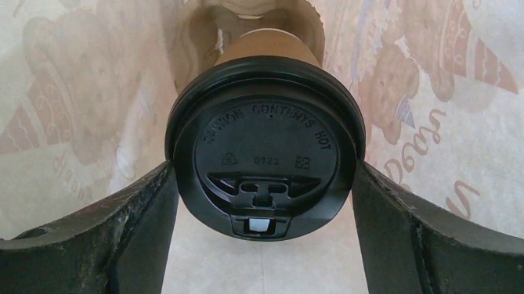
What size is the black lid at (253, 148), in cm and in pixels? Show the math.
Real span ≈ 8.1 cm
Edges: (165, 148), (363, 148)
Span in pixels = 363 − 165 = 198 px
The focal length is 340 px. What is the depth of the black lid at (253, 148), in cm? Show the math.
Depth = focal length × real span ÷ span in pixels = 340 × 8.1 ÷ 198 = 13.9 cm
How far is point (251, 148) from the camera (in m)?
0.14
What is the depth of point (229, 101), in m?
0.12
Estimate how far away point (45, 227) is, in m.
0.08
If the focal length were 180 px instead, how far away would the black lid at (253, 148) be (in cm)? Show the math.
Depth = focal length × real span ÷ span in pixels = 180 × 8.1 ÷ 198 = 7.4 cm
